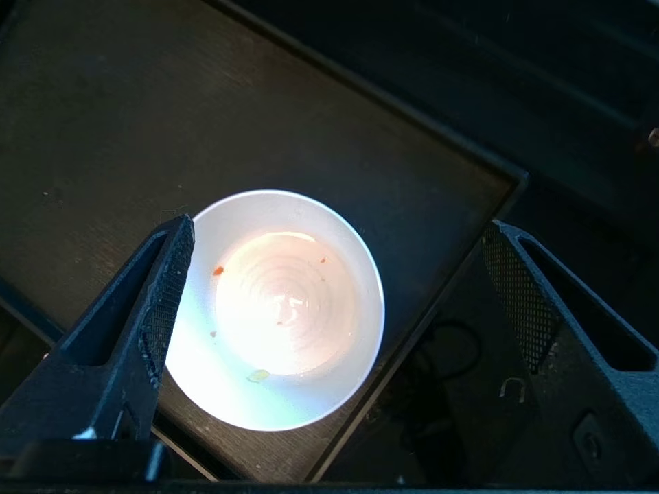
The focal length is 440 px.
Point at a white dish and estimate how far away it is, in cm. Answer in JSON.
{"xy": [275, 342], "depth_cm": 26.4}
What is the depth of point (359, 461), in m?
0.255
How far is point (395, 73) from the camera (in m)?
0.274
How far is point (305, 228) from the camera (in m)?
0.252
